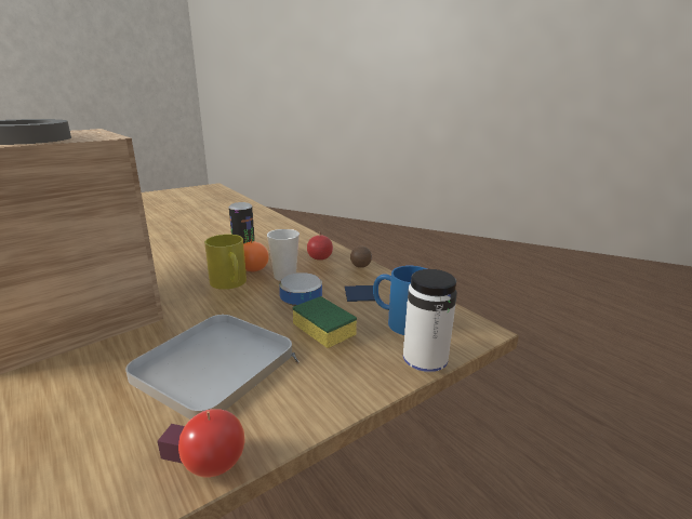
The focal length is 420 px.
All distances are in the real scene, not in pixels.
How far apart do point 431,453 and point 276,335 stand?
1.019m

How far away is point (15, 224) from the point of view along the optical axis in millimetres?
569

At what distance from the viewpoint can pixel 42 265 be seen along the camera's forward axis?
604mm

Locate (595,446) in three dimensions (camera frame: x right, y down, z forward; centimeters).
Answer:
(88.3, 66.1, 148.4)

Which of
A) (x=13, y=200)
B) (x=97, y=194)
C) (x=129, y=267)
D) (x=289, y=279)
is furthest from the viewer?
(x=289, y=279)

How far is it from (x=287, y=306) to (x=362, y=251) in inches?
9.36

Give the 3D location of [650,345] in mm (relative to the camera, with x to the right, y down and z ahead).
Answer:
(1503, 425, 2069)

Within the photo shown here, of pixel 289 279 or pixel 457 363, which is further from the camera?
pixel 289 279

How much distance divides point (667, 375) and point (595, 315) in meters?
0.525

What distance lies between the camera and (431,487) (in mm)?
1323

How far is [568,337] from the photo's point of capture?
6.956 feet

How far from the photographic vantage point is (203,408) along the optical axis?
21.58 inches

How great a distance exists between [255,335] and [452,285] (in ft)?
1.110

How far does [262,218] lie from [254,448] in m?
0.908

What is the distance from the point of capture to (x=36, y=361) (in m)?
0.636

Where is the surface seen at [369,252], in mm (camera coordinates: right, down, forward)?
(53, -16, 960)

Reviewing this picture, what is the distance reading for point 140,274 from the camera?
702 millimetres

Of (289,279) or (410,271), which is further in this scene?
(289,279)

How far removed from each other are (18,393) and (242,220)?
518mm

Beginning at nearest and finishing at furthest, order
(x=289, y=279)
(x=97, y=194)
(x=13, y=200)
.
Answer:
(x=13, y=200) → (x=97, y=194) → (x=289, y=279)

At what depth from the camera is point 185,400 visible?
1.839 feet

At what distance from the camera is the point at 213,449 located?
0.428 m
